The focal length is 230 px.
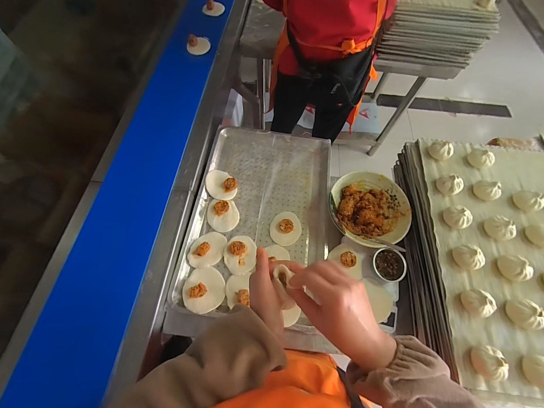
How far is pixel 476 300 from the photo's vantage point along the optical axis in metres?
0.457

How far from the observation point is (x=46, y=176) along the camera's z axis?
49.95 inches

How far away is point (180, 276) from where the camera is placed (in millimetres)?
587

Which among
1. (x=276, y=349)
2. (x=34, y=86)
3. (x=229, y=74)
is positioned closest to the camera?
(x=276, y=349)

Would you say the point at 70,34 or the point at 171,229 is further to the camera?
the point at 70,34

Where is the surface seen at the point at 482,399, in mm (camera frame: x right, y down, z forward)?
(374, 347, 413)

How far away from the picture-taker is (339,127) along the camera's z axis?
3.615ft

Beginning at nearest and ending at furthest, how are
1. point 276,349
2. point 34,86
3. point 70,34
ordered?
point 276,349 → point 70,34 → point 34,86

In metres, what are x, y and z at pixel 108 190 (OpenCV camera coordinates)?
(-0.463, -0.039, 0.657)

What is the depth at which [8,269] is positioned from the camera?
2.887ft

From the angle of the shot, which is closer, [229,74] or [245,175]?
[245,175]

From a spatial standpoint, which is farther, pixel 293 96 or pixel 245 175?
pixel 293 96

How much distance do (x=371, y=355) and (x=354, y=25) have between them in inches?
30.62

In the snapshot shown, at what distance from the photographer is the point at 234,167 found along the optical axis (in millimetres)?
747

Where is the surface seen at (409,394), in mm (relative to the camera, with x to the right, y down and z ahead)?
(138, 192, 234)

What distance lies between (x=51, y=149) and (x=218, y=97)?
0.938 m

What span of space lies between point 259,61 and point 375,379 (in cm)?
124.4

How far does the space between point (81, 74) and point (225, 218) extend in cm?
131.2

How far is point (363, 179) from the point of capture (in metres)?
0.671

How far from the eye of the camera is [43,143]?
1.112 meters

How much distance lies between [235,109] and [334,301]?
1383 mm

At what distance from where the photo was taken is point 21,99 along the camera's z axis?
4.412 ft

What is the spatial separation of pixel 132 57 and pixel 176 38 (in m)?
0.572
